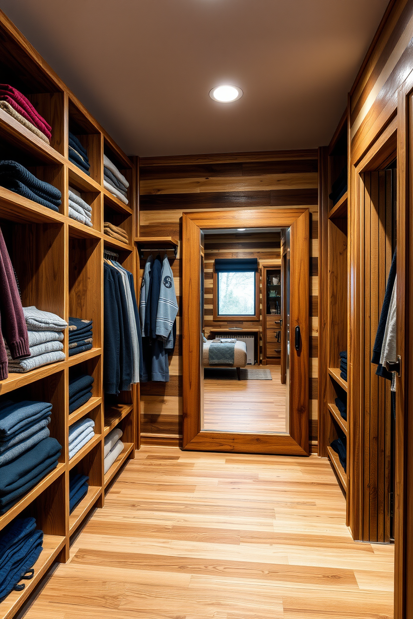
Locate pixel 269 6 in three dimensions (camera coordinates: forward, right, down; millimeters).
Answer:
(1591, 263, -1259)

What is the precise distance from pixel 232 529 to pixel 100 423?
1005 mm

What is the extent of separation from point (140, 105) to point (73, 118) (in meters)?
0.46

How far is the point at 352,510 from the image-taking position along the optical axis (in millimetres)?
2111

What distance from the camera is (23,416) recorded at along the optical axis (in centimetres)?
159

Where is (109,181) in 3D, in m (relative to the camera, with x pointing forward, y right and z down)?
(2.72, -0.69, -0.91)

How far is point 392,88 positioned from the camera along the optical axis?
1.50 m

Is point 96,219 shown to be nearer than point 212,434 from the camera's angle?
Yes

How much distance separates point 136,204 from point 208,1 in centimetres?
188

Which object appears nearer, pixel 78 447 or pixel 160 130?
pixel 78 447

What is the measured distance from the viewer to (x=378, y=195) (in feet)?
6.61

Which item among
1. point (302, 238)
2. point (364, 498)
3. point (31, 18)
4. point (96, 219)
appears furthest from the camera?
point (302, 238)

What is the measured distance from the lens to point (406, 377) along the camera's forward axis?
4.38 ft

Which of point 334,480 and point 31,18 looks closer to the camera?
point 31,18

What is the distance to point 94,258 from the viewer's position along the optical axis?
2.40 m

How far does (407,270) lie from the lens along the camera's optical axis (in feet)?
4.32

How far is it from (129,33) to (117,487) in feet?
8.72

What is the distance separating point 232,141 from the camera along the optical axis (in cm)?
298

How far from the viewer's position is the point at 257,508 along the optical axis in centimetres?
238

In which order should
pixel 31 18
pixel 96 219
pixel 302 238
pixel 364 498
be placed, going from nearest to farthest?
1. pixel 31 18
2. pixel 364 498
3. pixel 96 219
4. pixel 302 238

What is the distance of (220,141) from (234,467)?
253cm

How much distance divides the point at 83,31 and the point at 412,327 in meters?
1.89

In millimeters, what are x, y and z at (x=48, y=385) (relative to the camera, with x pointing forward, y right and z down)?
(1878, -775, 374)
